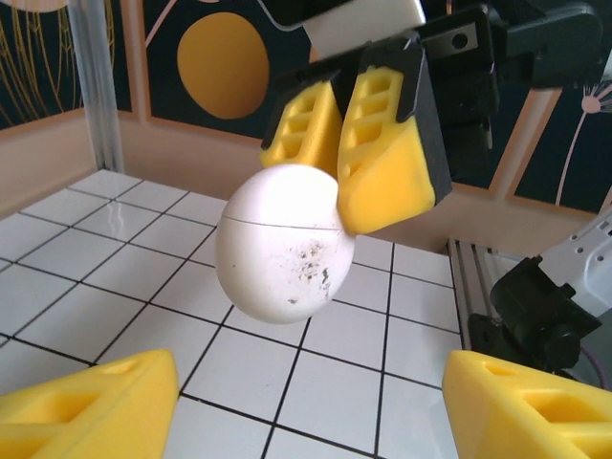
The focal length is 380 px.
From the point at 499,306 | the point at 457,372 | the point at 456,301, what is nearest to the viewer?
the point at 457,372

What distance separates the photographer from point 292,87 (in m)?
0.178

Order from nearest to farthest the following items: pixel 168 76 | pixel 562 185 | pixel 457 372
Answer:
pixel 457 372, pixel 562 185, pixel 168 76

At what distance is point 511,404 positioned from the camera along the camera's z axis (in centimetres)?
6.3

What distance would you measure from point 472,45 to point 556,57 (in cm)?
9.1

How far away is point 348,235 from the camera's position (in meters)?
0.122

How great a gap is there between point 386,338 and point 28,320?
0.426 metres

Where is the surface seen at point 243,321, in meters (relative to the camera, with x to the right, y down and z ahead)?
(-0.076, 0.113, 0.473)

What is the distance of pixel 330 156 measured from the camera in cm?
14.7

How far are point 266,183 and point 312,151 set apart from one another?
36 mm

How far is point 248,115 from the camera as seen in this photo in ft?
2.324

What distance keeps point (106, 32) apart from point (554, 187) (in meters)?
0.842

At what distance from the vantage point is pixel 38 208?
617mm

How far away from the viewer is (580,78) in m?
0.225

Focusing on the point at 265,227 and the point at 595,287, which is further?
the point at 595,287

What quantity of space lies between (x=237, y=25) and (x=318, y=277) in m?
0.646

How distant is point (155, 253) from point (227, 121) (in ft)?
0.992

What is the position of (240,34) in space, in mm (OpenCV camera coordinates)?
(-109, -336, 643)

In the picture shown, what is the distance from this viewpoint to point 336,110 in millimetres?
155

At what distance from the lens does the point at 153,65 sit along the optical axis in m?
0.706

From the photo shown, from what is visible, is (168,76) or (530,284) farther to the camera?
(168,76)

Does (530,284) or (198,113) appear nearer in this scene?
(530,284)

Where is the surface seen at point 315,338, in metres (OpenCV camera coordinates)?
(0.013, 0.132, 0.466)
